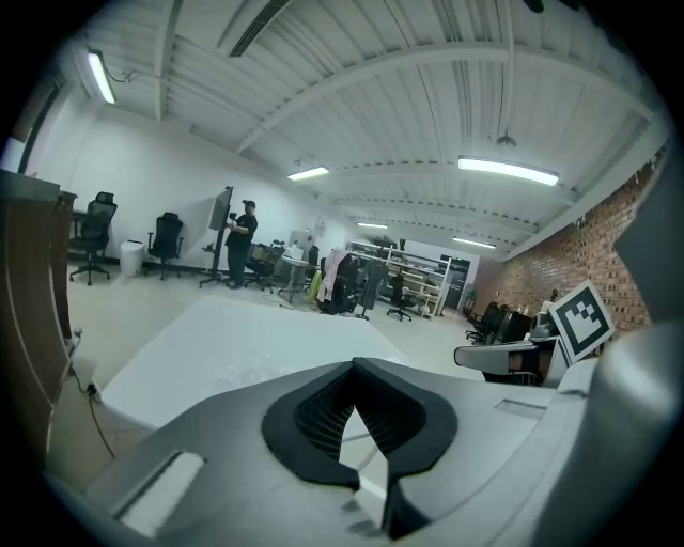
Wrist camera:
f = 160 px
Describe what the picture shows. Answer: A wide-angle view past a dark gripper shows a white table in a large room with office chairs, hanging clothes, shelves and someone in dark clothes standing by a screen on a stand.
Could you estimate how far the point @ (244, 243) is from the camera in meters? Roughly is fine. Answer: Around 2.5 meters.
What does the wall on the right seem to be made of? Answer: It seems to be made of brick.
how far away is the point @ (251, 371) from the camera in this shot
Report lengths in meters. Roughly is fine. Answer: Around 0.3 meters.
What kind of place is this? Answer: A large indoor office or workshop
